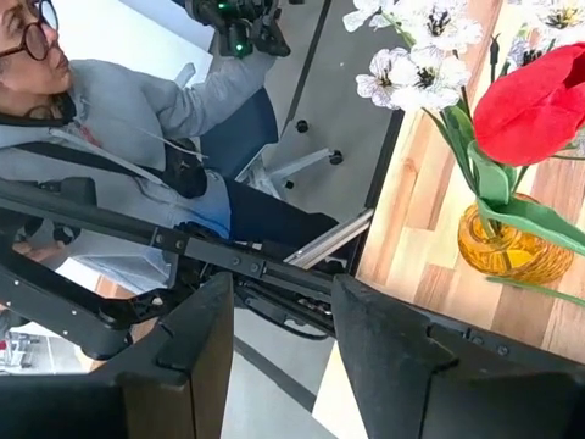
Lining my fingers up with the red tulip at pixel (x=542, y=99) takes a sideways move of 0.073 m right.
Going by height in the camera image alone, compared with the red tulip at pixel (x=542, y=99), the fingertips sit lower.
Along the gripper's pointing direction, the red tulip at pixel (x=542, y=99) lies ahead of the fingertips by 0.022 m.
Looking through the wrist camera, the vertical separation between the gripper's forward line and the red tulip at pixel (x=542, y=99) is 0.049 m up.
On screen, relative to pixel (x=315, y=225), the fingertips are lower.
